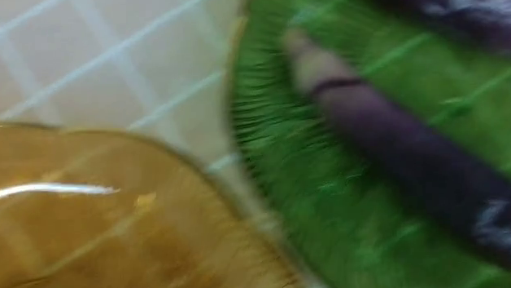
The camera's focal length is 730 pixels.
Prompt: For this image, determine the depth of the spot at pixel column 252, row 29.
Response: 366 mm

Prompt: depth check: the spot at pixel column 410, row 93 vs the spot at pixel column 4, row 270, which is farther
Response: the spot at pixel column 410, row 93

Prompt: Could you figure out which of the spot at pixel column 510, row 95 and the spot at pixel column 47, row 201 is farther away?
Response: the spot at pixel column 510, row 95

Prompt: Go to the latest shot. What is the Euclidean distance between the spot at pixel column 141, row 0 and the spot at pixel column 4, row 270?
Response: 157 mm

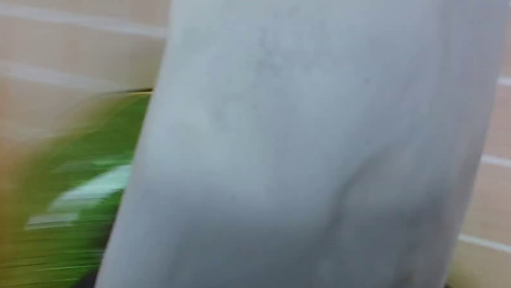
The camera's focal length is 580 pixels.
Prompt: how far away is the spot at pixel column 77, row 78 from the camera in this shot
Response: 321 mm

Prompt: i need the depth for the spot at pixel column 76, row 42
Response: 324 mm

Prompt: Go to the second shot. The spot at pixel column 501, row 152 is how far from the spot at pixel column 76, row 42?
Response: 229 mm

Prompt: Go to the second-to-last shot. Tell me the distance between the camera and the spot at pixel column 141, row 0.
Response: 391 mm

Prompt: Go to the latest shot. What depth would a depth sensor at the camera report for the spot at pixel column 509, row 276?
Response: 274 mm

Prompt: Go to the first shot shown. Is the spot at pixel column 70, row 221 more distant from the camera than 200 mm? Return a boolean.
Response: true

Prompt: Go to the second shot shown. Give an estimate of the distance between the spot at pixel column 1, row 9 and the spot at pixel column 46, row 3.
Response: 29 mm

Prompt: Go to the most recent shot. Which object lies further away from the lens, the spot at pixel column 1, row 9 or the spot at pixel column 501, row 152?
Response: the spot at pixel column 1, row 9

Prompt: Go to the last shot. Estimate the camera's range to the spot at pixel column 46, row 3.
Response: 332 mm

